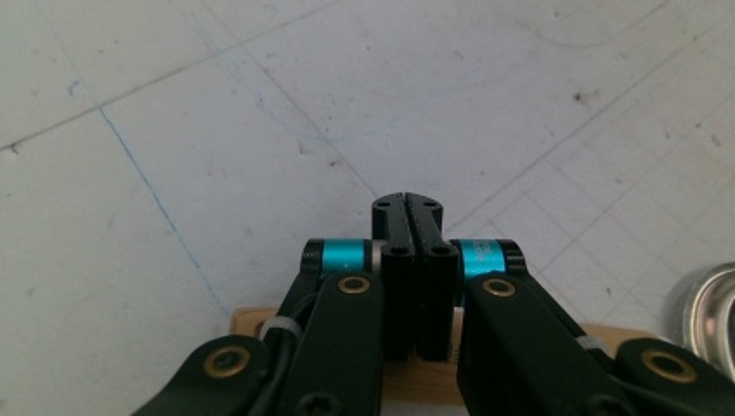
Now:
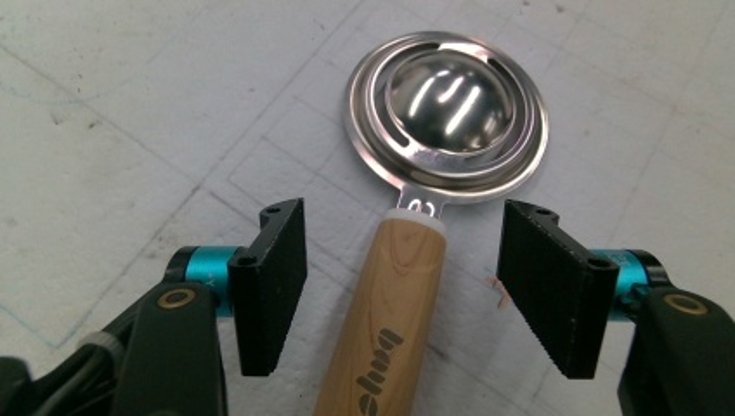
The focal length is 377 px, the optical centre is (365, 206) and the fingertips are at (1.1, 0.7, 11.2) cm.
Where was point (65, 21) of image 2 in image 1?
[324, 69]
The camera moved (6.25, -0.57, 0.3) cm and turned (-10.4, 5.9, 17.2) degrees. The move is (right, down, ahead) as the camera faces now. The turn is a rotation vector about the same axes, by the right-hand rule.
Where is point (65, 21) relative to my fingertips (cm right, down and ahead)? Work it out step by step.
In image 1: (324, 69)
Lens distortion: small
Without the rotation = (324, 69) rotated by (10.4, -5.9, -17.2) degrees = (225, 9)
Shift in x = 225 − 65 = 160 px
Pixels from centre = 225 − 365 = -140 px
Depth = (focal length × move right − pixels from centre × move ahead) / shift = (377 × 6.25 − (-140) × 0.3) / 160 = (2356.25 − (-42)) / 160 = 2398.25 / 160 = 15.0 cm
Right of the camera ≈ -12.1 cm
Down from the camera ≈ -7.5 cm
Offset = (right, down, depth) − fingertips = (-12.1, -7.5, 15.0) − (1.1, 0.7, 11.2) = (-13.2, -8.2, 3.8) cm
Is that point where the fingertips would close? no
